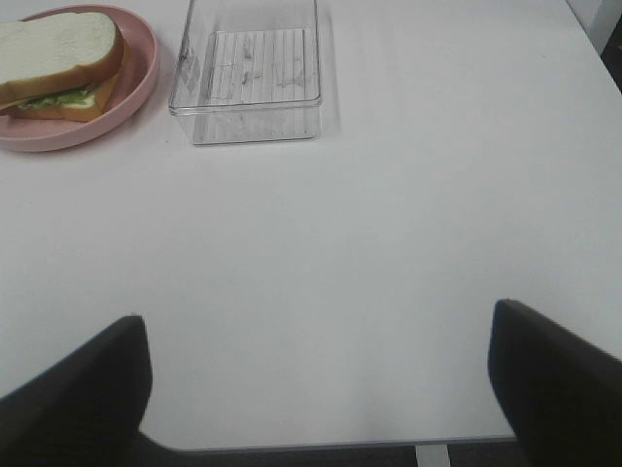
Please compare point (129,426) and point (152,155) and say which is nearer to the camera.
Point (129,426).

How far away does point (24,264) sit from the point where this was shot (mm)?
Approx. 388 mm.

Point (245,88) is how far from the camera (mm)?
Approx. 493 mm.

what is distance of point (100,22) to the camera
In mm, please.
Approx. 481 mm.

